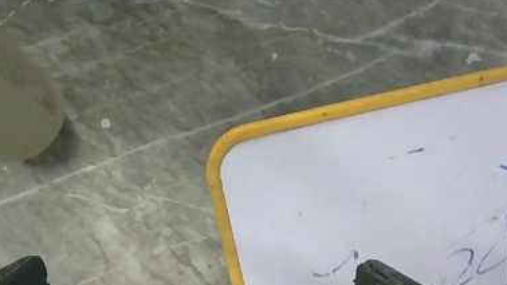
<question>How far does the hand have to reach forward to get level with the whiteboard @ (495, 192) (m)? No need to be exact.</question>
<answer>0.08m</answer>
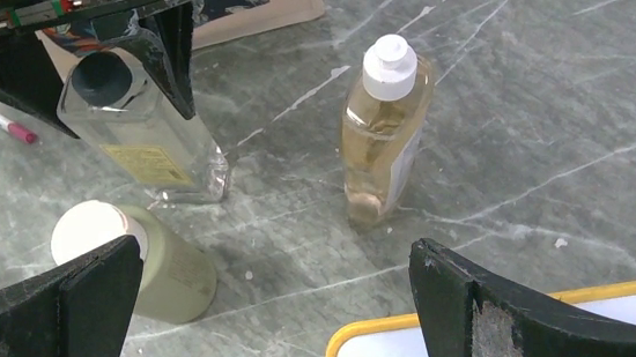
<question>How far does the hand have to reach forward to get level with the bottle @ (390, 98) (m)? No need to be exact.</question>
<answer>0.13m</answer>
